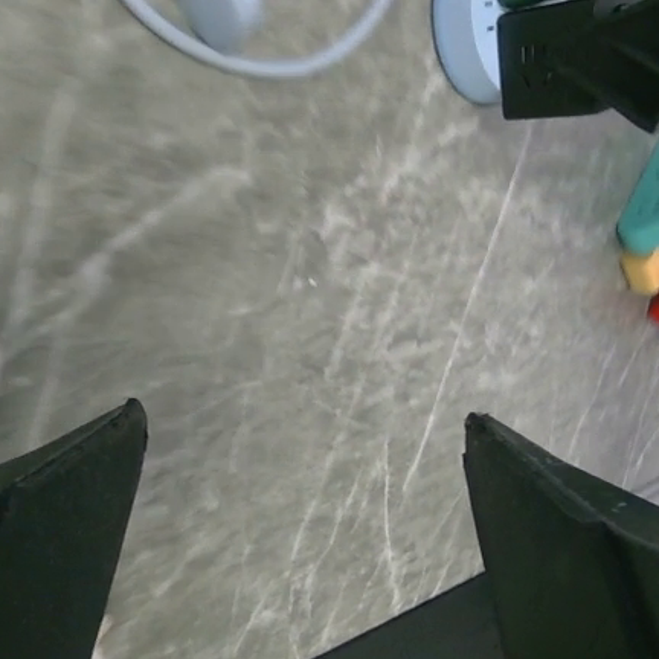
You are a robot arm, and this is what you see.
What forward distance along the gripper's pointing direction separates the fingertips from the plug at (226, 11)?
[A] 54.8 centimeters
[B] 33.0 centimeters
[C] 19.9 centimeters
C

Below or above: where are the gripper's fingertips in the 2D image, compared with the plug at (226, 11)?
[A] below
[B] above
A

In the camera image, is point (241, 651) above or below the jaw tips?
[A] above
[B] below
B

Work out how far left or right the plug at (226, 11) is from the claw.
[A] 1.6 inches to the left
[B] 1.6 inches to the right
A

